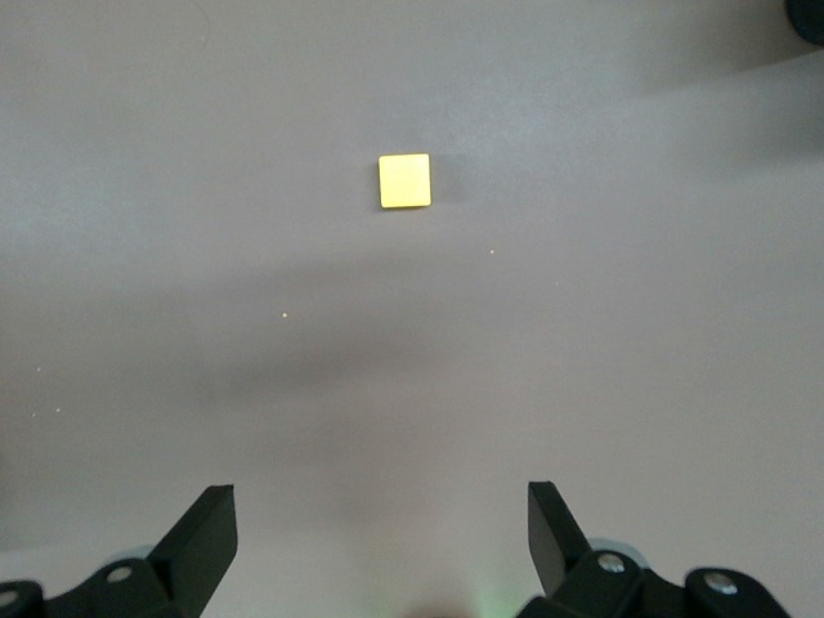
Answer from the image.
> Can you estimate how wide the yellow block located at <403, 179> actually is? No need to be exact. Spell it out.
Five centimetres
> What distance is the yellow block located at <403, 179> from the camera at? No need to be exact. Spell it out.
Forty-nine centimetres
